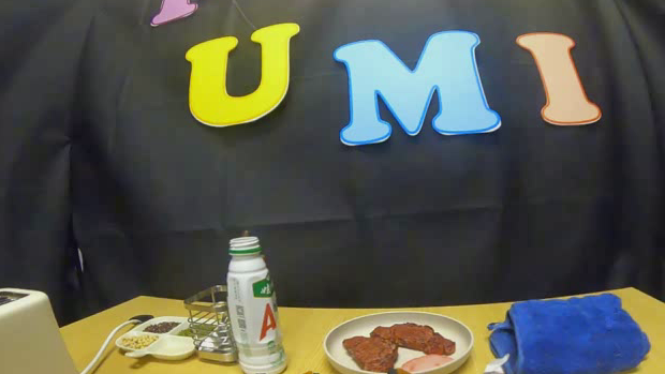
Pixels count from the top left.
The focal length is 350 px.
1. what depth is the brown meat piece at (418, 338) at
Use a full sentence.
The z-distance from the camera to the brown meat piece at (418, 338) is 471 millimeters.
